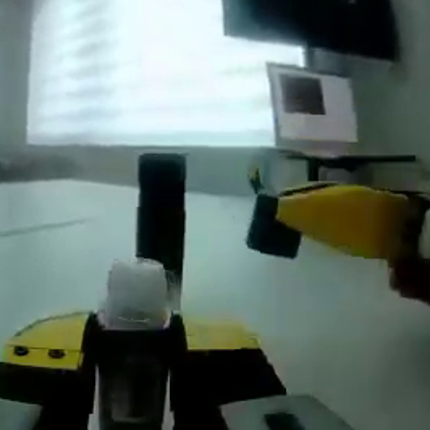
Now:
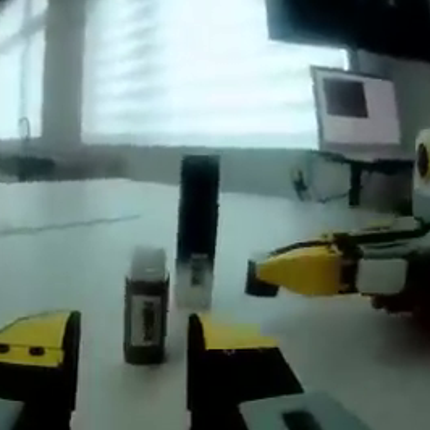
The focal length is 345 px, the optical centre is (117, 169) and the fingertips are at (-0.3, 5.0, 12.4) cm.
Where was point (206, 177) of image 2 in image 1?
[172, 176]
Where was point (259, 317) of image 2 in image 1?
[238, 319]
